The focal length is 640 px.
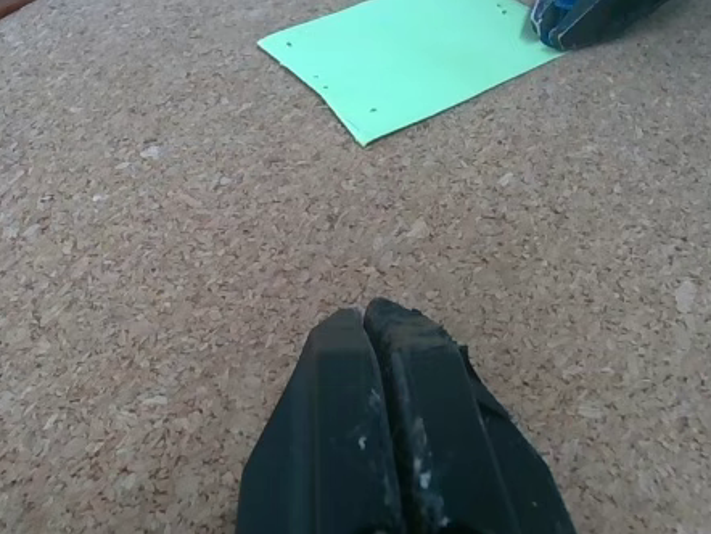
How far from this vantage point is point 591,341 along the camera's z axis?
4.28 inches

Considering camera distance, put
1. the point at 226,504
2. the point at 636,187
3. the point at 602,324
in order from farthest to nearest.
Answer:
the point at 636,187
the point at 602,324
the point at 226,504

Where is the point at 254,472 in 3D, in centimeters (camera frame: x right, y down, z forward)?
(-1.1, 2.3, 6.9)

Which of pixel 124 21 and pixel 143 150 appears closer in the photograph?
pixel 143 150

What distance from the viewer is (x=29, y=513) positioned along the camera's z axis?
0.085m

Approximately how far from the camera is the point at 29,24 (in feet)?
0.569

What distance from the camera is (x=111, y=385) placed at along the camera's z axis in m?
0.099

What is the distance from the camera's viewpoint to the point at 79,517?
85 mm

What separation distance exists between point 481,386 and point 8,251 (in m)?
0.091

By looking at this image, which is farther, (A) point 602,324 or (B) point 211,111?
(B) point 211,111

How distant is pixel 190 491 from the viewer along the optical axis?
88 millimetres

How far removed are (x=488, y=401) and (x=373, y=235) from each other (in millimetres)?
52

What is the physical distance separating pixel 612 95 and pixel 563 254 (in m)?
0.058

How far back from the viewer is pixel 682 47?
0.174 m

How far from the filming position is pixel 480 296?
0.114m

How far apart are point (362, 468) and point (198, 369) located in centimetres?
4.8

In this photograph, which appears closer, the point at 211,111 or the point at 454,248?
the point at 454,248

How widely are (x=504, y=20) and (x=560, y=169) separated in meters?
0.065

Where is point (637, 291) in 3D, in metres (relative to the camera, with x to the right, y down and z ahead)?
(0.051, 0.005, 0.116)

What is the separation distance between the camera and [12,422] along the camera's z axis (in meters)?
0.094

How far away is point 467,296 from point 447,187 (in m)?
0.029

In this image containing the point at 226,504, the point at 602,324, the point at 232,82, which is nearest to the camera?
the point at 226,504

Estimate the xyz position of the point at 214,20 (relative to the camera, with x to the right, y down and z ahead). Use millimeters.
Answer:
(-40, -70, 178)
